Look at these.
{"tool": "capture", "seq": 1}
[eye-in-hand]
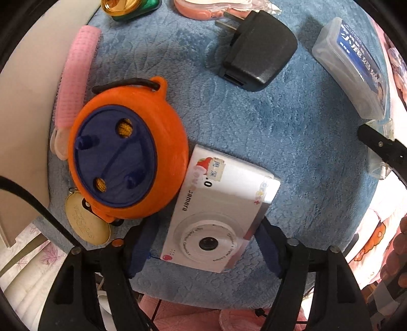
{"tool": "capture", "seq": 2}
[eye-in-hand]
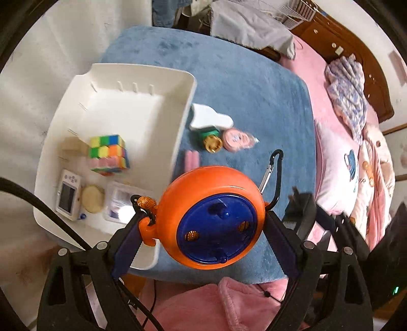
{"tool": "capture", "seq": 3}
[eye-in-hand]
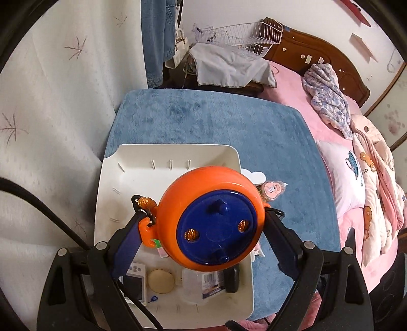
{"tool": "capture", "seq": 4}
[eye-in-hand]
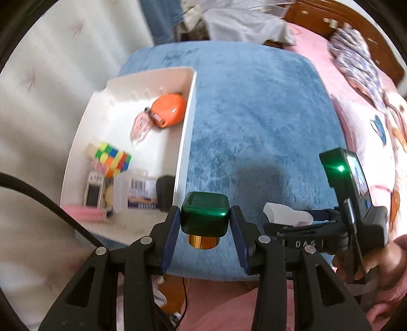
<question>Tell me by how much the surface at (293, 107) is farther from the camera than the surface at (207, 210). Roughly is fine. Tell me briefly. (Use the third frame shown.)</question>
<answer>by 65 centimetres</answer>
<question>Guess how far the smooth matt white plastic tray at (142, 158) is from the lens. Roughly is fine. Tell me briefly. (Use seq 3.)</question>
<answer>29 centimetres from the camera.</answer>
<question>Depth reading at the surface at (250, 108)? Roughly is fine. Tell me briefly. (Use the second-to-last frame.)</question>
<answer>Roughly 47 centimetres from the viewpoint.</answer>
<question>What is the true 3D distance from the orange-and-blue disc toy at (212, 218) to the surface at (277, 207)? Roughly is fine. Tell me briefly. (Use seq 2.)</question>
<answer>Roughly 28 centimetres.</answer>
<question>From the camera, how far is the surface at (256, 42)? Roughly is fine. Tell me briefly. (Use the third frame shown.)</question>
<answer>77 centimetres from the camera.</answer>
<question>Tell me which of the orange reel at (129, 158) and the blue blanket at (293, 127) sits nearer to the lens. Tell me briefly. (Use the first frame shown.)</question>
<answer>It looks like the orange reel is nearer.</answer>
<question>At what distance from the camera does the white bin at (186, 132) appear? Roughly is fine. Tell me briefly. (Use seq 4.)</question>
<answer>23 centimetres.</answer>
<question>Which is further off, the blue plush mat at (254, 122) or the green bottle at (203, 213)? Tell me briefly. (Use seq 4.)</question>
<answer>The blue plush mat is the more distant one.</answer>
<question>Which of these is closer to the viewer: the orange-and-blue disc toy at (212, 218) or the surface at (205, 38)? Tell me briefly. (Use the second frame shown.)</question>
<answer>The orange-and-blue disc toy at (212, 218) is in front.</answer>
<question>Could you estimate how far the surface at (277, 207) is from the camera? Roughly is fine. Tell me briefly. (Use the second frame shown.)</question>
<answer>32 centimetres.</answer>
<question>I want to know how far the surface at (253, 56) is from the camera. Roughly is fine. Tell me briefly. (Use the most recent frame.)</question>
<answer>About 36 centimetres from the camera.</answer>
